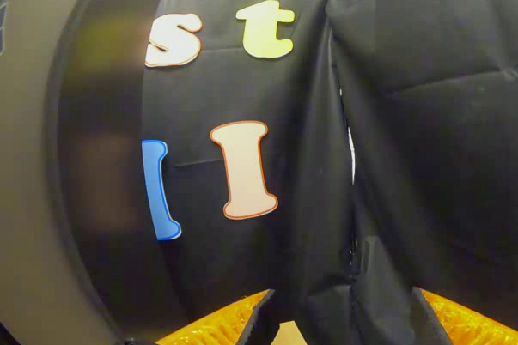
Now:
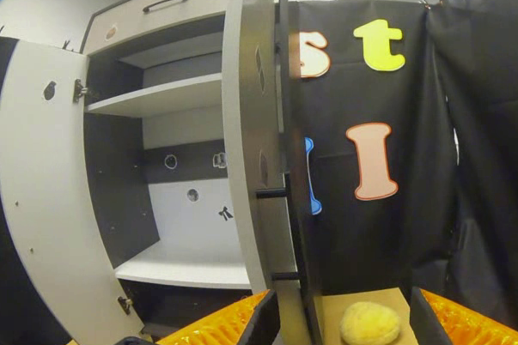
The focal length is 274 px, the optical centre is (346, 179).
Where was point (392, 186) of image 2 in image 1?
[270, 200]
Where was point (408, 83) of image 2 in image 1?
[295, 74]
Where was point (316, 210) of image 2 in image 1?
[174, 234]
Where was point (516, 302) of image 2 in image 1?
hidden
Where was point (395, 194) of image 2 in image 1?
[275, 210]
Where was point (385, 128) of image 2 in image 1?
[260, 127]
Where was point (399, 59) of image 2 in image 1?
[285, 44]
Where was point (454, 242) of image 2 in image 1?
[356, 264]
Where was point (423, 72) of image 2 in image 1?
[316, 61]
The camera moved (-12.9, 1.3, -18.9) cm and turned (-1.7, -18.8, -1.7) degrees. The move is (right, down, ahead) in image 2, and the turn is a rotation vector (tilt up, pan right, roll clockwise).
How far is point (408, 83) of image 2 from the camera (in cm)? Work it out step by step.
In image 1: (295, 74)
Lens distortion: too large to triangulate
Estimated depth ≈ 98.7 cm
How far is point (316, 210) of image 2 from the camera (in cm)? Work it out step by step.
In image 1: (174, 234)
Lens distortion: too large to triangulate
Estimated depth ≈ 93.5 cm
